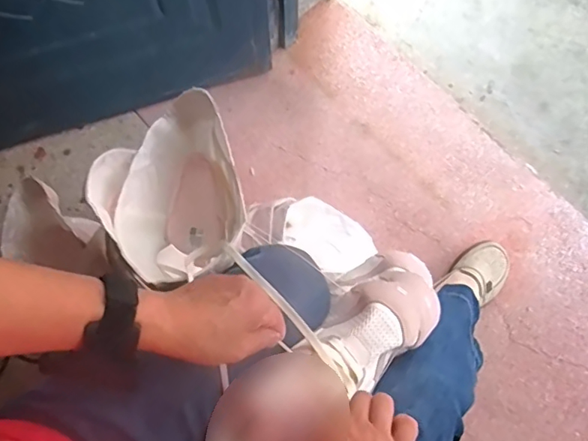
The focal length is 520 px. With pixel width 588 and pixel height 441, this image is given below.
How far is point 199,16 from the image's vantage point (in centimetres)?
85.6

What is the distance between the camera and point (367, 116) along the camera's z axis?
106.6 cm

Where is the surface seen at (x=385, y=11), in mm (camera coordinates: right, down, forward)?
(213, -485, 1208)

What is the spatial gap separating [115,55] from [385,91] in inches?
21.27

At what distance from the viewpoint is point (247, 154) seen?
1.006 meters

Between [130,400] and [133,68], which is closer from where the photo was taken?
[130,400]

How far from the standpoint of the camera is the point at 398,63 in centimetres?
112.8

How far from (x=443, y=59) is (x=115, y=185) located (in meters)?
0.850

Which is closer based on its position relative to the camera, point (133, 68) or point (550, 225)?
point (133, 68)

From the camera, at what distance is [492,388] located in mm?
889

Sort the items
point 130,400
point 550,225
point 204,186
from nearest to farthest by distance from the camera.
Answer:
1. point 130,400
2. point 204,186
3. point 550,225

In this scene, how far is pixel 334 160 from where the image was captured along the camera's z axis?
1.016m

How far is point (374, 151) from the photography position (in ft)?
3.379

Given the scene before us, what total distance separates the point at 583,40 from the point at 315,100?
694 mm

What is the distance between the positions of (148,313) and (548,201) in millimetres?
900

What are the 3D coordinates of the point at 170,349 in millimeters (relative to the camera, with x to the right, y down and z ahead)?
(-87, 90, 365)

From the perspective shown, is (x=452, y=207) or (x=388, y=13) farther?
(x=388, y=13)

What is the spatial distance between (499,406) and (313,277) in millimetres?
551

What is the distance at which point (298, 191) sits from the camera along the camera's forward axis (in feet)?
3.196

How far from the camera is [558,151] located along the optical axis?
1.103 meters

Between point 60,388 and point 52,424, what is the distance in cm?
2.9

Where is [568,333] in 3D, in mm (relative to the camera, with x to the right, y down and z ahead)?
(492, 203, 934)

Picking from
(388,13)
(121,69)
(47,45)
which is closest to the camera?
(47,45)
